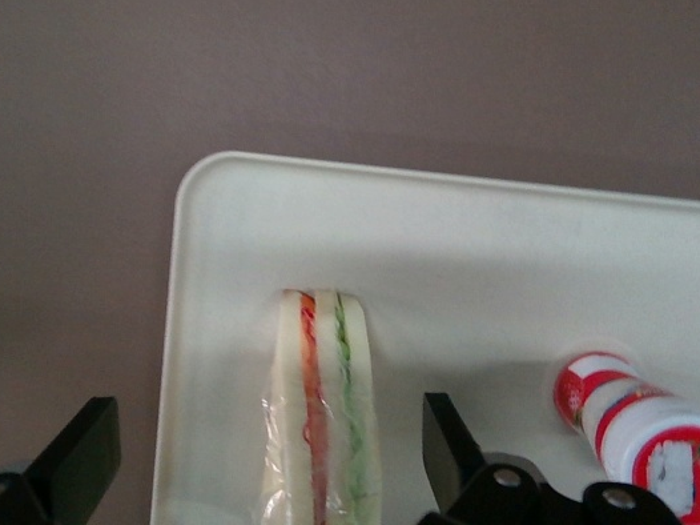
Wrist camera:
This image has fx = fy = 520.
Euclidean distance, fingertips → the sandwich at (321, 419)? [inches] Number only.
4

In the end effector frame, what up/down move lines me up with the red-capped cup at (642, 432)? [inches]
2 down

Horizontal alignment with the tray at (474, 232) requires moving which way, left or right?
right

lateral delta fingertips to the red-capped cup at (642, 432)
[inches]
6 to the right

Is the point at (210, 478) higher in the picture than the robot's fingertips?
no

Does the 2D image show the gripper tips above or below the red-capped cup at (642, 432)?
above

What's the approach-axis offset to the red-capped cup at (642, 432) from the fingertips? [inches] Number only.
2

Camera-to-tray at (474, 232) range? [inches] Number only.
12

